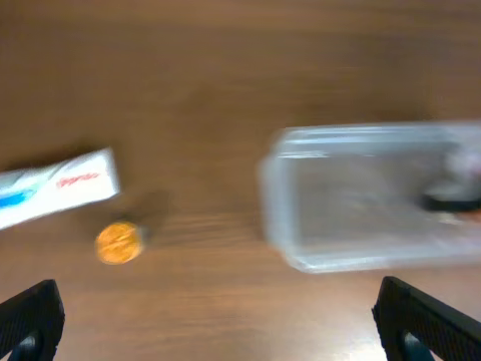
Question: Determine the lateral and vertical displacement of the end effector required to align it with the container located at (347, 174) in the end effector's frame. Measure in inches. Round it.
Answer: 6 inches right and 4 inches down

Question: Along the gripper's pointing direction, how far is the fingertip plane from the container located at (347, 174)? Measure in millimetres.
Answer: approx. 300 millimetres

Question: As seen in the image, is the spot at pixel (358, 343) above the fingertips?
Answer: no

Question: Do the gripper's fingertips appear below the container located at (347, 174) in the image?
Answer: yes

